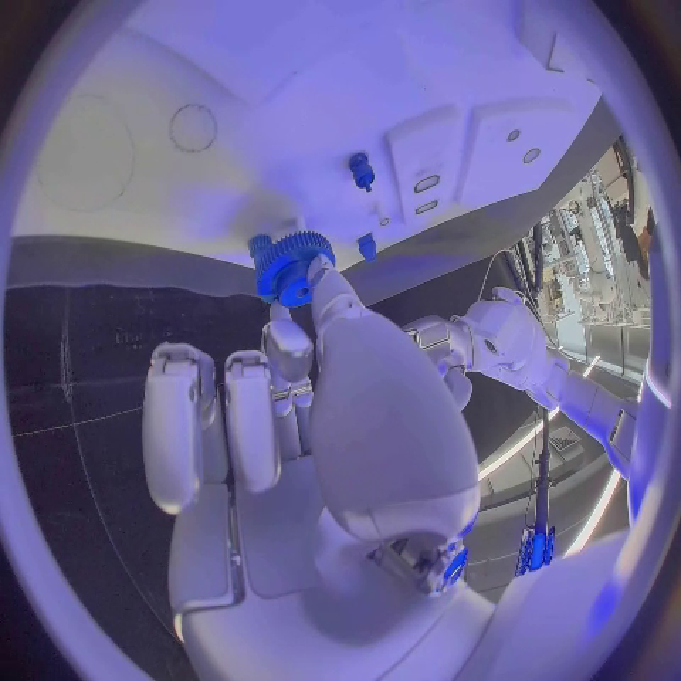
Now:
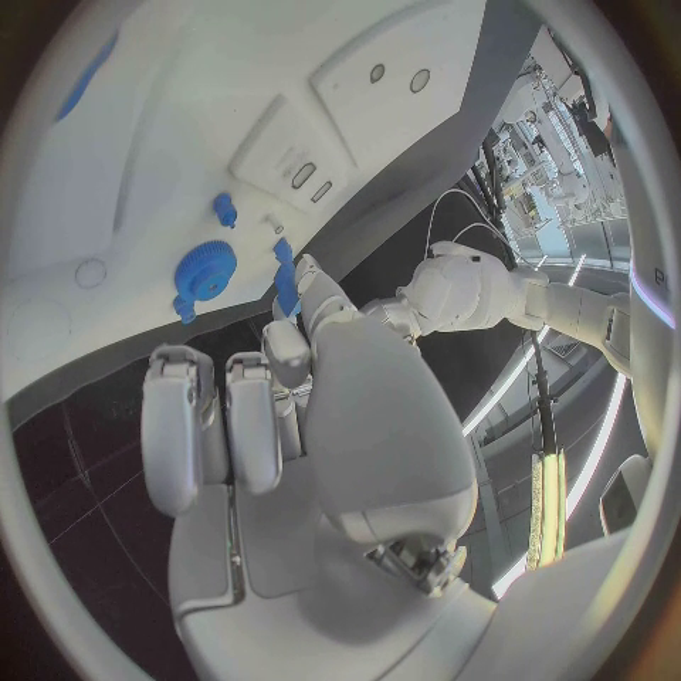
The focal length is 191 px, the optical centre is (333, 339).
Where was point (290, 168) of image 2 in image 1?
[425, 170]
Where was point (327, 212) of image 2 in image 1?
[413, 228]
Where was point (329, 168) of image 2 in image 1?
[444, 189]
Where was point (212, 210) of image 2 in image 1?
[348, 163]
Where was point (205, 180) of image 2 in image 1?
[365, 129]
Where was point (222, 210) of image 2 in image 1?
[359, 171]
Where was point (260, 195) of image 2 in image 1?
[387, 179]
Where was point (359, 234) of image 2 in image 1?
[418, 263]
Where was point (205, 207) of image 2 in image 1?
[346, 156]
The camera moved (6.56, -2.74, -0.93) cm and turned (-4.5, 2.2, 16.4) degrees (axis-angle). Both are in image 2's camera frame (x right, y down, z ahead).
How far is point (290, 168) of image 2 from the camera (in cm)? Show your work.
In image 1: (425, 170)
Lens distortion: too large to triangulate
Depth by eye ≈ 12.0 cm
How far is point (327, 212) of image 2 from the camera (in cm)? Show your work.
In image 1: (413, 228)
Lens distortion: too large to triangulate
Depth by eye ≈ 22.6 cm
